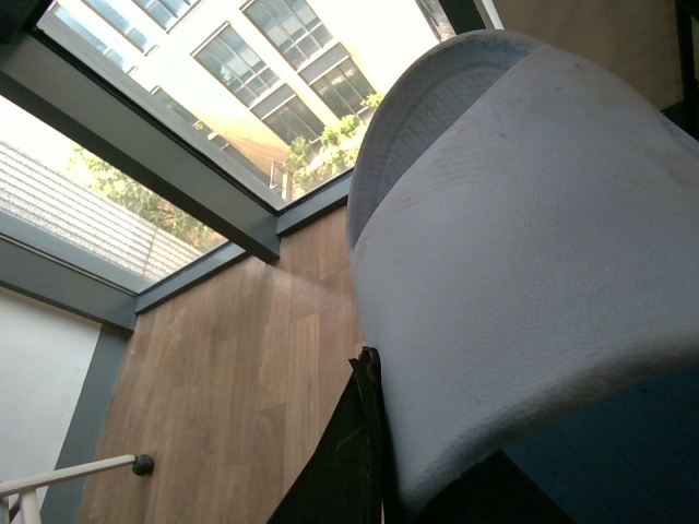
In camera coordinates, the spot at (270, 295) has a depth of 128 centimeters.
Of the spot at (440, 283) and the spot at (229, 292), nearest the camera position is the spot at (440, 283).
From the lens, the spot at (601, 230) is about 7 centimeters away.
